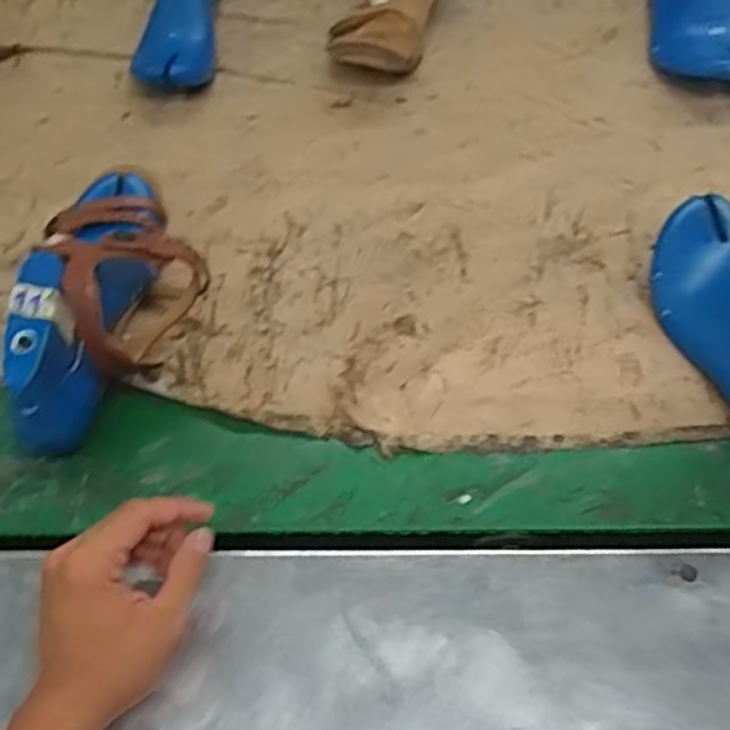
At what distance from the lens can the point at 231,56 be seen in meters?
0.89

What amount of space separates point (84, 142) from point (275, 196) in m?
0.22

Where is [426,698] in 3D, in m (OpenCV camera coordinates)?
(0.039, 0.212, 0.452)

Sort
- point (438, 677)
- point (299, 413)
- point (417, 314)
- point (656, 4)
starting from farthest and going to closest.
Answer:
point (656, 4) → point (417, 314) → point (299, 413) → point (438, 677)

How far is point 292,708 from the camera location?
1.472 ft

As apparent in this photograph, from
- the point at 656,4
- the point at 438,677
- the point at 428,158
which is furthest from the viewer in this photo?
the point at 656,4

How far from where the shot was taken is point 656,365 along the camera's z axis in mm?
615

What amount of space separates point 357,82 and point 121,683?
0.67 m

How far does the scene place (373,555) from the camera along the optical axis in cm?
51.3

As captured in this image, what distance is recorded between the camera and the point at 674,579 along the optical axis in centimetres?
50.5

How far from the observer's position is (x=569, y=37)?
2.973 ft

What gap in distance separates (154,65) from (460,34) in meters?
0.34

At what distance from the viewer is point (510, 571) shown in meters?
0.50

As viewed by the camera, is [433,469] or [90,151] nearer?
[433,469]

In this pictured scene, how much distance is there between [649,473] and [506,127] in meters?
0.41

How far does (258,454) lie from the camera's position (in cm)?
55.9

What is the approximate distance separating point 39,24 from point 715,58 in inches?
28.78

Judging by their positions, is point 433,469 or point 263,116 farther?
point 263,116

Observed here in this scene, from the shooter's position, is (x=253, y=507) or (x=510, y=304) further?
(x=510, y=304)

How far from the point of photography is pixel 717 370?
0.60 m

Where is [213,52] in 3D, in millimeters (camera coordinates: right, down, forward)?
(-169, -331, 878)

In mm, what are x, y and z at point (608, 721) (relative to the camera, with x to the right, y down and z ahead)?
(149, 220, 441)

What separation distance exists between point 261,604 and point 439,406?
0.21 m
